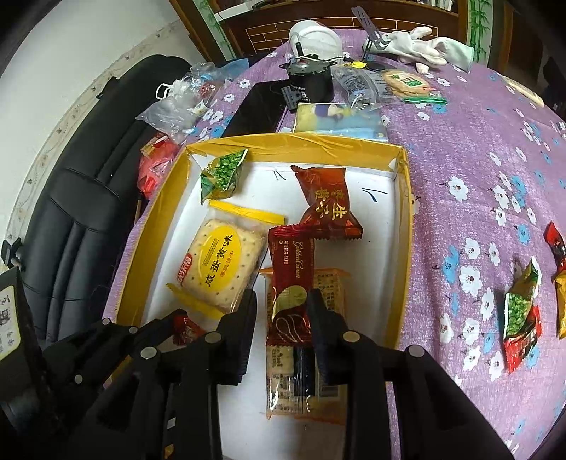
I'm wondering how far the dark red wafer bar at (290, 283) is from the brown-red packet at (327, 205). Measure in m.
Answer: Approx. 0.063 m
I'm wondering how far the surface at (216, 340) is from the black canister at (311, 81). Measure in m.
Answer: Approx. 0.284 m
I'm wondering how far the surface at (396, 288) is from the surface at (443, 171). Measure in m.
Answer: Approx. 0.138 m
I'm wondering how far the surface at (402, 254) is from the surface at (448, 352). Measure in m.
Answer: Approx. 0.091 m
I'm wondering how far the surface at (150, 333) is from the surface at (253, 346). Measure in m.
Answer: Approx. 0.082 m
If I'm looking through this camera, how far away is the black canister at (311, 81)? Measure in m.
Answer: Approx. 0.220 m
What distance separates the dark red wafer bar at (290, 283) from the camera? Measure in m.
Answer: Approx. 0.142 m
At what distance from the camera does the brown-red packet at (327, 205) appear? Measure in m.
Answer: Approx. 0.159 m
